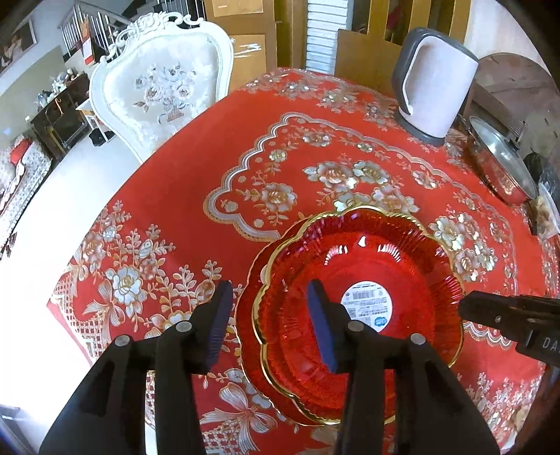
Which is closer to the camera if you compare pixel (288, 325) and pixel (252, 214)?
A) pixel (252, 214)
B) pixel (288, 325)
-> B
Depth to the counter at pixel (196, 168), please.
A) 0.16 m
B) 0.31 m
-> B
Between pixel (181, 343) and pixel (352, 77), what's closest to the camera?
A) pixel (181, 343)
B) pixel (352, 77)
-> A
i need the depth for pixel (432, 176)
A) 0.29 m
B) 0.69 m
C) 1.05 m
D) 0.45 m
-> A
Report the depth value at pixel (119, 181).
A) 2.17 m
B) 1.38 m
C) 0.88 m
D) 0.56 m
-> B
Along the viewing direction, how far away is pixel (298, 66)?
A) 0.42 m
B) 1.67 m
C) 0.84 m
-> C
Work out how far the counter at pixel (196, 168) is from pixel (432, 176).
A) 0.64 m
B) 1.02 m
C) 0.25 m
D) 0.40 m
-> D
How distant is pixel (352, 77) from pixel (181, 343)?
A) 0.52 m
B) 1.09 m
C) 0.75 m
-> B
